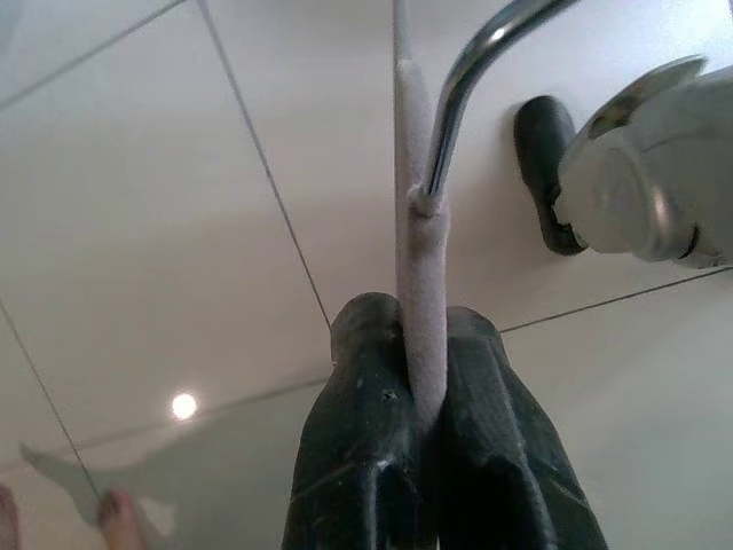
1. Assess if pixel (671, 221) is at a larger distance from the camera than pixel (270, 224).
Nope
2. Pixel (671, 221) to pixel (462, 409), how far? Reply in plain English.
A string stretched from pixel (671, 221) to pixel (462, 409) would measure 21.4 centimeters.
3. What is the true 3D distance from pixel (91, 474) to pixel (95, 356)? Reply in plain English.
Pixel (91, 474) and pixel (95, 356) sit about 25.4 centimeters from each other.
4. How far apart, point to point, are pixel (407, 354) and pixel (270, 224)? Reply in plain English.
The 3D distance between pixel (407, 354) and pixel (270, 224) comes to 62.6 centimeters.
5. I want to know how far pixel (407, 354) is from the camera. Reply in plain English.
The estimated depth of pixel (407, 354) from the camera is 6.8 centimeters.
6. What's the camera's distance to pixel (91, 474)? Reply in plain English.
The camera sees pixel (91, 474) at a depth of 90.0 centimeters.
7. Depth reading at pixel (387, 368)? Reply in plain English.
The estimated depth of pixel (387, 368) from the camera is 6.7 centimeters.
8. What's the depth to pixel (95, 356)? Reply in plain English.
Along the camera's viewing axis, pixel (95, 356) is 83.6 centimeters out.
